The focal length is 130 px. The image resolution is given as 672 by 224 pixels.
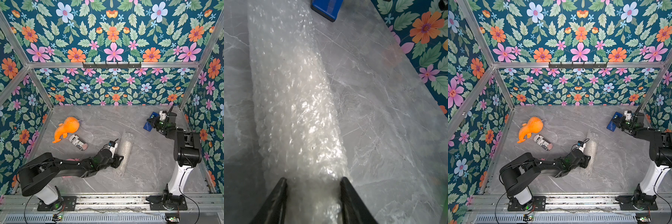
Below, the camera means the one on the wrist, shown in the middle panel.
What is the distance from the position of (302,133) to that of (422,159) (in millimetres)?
291

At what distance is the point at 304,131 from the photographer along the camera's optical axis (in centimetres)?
9.2

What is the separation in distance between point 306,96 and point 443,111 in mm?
563

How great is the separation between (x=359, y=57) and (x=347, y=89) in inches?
4.01

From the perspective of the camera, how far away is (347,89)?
231 mm

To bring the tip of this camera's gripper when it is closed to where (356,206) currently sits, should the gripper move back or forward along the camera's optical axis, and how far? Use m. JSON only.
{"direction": "back", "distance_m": 0.026}

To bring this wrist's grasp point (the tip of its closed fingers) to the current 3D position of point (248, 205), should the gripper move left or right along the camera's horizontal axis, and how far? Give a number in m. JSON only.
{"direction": "left", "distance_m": 0.061}

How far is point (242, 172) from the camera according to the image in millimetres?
103

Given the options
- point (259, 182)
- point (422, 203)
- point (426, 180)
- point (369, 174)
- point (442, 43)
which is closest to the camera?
point (259, 182)

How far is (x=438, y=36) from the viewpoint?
0.475 m

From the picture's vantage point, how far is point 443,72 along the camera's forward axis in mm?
493

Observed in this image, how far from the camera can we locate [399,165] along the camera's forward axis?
239mm

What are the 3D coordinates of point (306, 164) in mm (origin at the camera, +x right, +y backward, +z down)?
(-22, -86, 35)

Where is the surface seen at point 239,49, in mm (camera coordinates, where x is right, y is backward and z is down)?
(-120, -138, -73)

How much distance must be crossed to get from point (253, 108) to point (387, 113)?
0.243 meters

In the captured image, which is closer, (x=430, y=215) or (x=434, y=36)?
(x=430, y=215)

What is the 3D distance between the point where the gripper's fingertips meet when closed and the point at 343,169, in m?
0.023

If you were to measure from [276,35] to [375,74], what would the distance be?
0.240 meters

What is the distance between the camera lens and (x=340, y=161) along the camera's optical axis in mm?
98

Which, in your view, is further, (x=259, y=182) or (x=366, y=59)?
(x=366, y=59)

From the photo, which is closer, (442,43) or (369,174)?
(369,174)

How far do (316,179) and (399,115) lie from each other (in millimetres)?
266

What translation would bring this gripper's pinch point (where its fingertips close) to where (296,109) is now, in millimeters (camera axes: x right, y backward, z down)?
(-16, -2, -52)

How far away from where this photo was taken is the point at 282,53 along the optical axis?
10.6 centimetres

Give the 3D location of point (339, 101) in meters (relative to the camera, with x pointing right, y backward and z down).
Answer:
(0.003, -0.209, -0.016)

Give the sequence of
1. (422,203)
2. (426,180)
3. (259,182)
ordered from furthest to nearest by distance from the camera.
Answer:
(426,180) > (422,203) > (259,182)

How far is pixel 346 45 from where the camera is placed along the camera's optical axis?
0.279 metres
